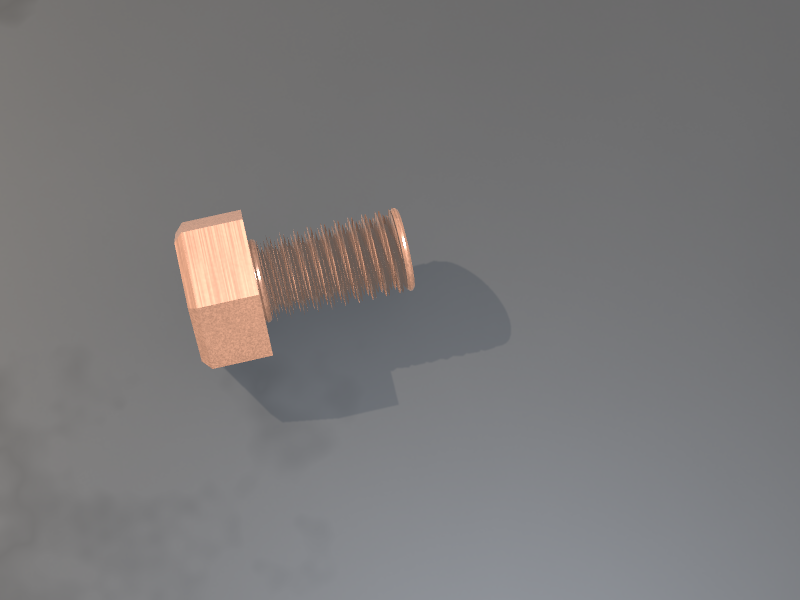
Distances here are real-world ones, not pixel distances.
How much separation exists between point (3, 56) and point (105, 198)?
0.153 ft

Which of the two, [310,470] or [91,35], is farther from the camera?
[91,35]

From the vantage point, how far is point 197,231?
0.389m

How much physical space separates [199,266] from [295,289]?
0.90 inches

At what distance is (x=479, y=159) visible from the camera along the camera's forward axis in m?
0.429

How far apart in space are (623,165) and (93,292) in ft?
0.425

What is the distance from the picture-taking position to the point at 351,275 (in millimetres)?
395

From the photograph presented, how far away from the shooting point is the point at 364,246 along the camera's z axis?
398 mm

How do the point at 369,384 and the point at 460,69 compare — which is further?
the point at 460,69

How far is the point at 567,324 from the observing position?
41.4 centimetres

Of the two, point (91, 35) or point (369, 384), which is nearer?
point (369, 384)

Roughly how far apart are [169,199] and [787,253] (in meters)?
0.147

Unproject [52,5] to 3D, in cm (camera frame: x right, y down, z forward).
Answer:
(-8.6, -7.3, 44.3)

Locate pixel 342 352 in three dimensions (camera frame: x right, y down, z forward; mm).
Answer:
(-13, 12, 412)

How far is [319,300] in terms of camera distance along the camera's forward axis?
400mm

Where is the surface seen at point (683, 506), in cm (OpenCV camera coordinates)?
(6.4, 4.6, 40.0)

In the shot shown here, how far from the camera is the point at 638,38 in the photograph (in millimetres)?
439

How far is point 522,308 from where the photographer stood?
416mm

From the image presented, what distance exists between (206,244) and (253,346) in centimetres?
2.5

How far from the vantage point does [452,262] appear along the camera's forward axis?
1.377 ft

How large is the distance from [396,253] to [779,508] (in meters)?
0.103
